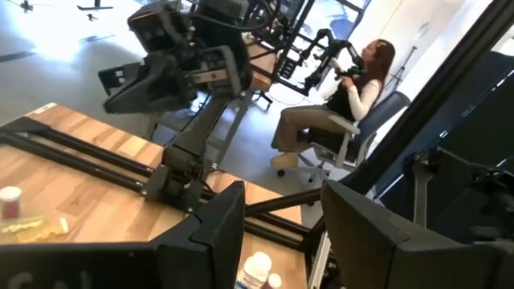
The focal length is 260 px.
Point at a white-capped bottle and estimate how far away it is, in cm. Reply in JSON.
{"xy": [252, 276], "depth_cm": 48.3}
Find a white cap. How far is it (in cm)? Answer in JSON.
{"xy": [11, 192], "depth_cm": 41.5}
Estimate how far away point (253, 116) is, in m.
3.235
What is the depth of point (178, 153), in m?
0.539
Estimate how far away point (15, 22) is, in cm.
258.6
